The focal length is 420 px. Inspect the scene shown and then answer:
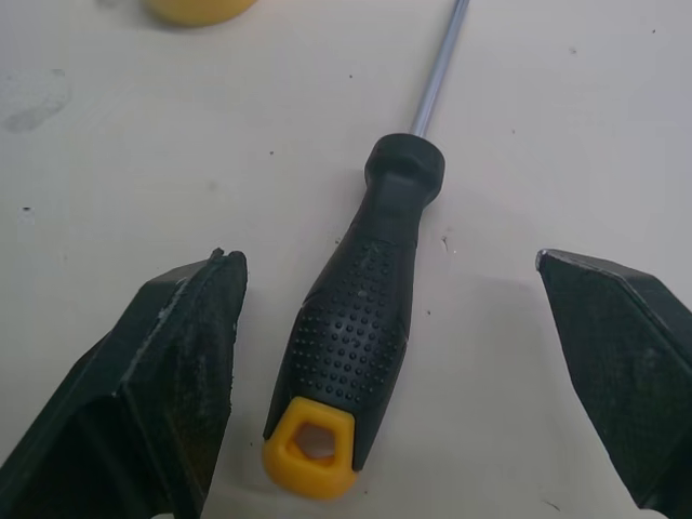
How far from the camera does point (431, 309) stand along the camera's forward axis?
10.5 cm

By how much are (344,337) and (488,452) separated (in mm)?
41

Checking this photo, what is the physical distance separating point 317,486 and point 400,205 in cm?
6.3

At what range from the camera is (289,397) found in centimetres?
8.2

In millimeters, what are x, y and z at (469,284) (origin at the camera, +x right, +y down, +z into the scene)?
(32, 6, 108)

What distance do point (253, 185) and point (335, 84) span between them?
46mm

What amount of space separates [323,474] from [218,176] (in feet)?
0.277

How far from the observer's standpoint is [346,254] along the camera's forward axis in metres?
0.095

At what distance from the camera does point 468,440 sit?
0.301 ft

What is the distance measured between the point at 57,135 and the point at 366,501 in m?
0.135

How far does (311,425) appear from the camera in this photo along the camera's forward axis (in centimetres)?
7.9

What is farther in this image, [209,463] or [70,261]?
[70,261]

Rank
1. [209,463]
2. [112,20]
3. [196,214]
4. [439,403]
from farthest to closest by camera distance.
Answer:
1. [112,20]
2. [196,214]
3. [439,403]
4. [209,463]

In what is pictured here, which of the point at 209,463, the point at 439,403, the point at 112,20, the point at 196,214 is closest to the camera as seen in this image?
the point at 209,463

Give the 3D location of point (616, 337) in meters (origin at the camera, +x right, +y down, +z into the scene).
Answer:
(0.045, 0.013, 0.069)

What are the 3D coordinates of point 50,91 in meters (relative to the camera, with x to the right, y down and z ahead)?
(-0.095, -0.055, 0.136)

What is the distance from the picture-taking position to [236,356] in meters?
0.098

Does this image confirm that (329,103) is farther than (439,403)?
Yes

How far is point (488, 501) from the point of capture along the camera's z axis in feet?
0.284

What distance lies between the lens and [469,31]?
14.7cm

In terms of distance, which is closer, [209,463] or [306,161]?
[209,463]

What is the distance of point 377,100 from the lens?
13.5 centimetres
